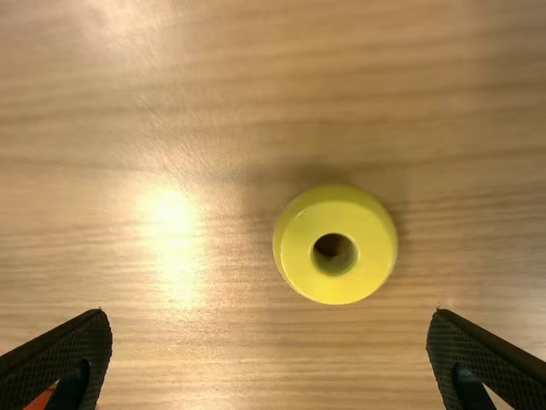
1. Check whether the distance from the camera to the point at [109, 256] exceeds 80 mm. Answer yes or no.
Yes
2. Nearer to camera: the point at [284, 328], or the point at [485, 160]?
The point at [485, 160]
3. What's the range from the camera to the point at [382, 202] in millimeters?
Around 143 mm
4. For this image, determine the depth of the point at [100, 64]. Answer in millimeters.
Around 147 mm
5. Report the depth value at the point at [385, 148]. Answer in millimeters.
Around 138 mm
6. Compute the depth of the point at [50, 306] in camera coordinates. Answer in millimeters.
Around 183 mm
